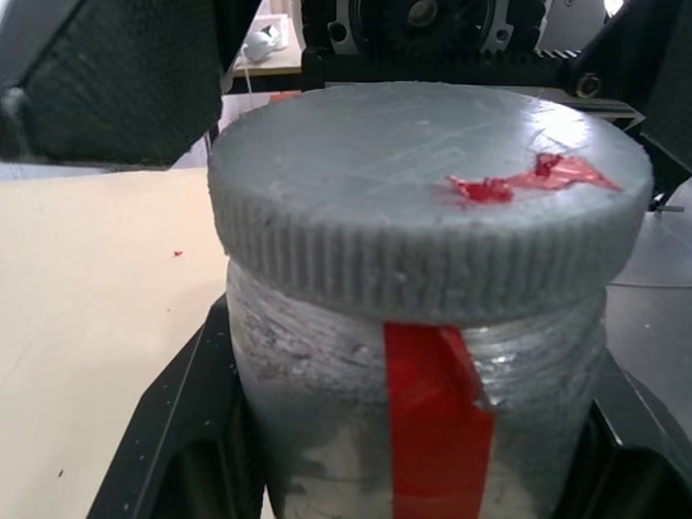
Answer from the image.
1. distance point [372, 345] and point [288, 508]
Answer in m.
Roughly 0.030 m.
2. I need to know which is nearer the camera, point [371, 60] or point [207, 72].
Point [207, 72].
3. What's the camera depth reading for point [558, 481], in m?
Roughly 0.063 m.
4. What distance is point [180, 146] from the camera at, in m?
Roughly 0.072 m.
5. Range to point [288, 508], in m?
Roughly 0.068 m.
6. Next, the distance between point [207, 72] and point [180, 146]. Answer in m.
Roughly 0.014 m.
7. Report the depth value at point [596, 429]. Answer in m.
Roughly 0.061 m.
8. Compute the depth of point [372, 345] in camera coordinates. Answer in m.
Roughly 0.053 m.
